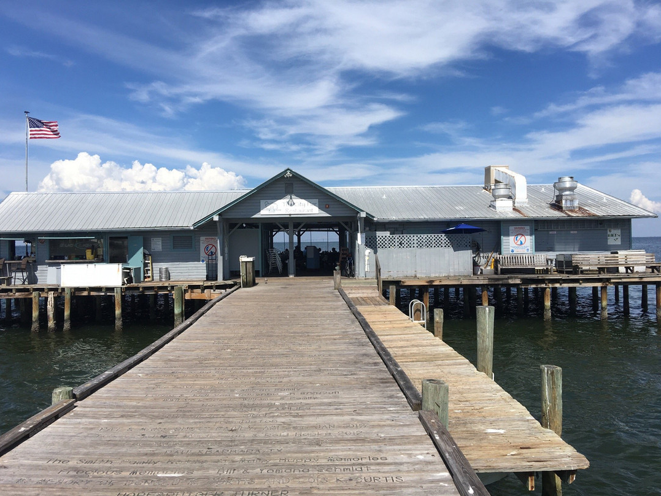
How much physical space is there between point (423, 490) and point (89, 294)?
19.1 m

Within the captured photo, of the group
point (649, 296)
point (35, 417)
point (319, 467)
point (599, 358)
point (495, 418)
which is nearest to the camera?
point (319, 467)

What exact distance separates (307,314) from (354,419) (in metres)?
6.57

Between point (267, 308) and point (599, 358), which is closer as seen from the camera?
point (267, 308)

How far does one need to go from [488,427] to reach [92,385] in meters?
5.32

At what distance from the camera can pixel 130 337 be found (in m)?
19.0

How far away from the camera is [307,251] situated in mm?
27202

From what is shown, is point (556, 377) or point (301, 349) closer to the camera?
point (556, 377)

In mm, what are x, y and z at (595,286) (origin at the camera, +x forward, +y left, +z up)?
(20744, -12097, -1751)

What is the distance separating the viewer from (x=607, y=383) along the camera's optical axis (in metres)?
12.7

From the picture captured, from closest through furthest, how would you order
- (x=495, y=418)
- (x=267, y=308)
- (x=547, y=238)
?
(x=495, y=418), (x=267, y=308), (x=547, y=238)

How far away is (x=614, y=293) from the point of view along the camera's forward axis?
1207 inches

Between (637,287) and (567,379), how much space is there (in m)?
30.2

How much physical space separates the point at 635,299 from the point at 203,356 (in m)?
31.7

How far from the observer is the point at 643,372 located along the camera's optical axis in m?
13.7

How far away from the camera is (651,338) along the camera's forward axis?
708 inches

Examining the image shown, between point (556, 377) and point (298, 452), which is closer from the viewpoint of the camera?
point (298, 452)

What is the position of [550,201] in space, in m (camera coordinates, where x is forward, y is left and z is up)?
(24.87, -12.05, 2.53)

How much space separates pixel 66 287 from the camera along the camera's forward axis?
1926 centimetres

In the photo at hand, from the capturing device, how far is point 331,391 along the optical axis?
6176 millimetres

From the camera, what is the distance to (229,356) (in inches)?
317

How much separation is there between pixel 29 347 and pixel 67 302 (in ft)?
8.60

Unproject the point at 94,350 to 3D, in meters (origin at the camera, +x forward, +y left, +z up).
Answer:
(17.07, 8.86, -3.84)
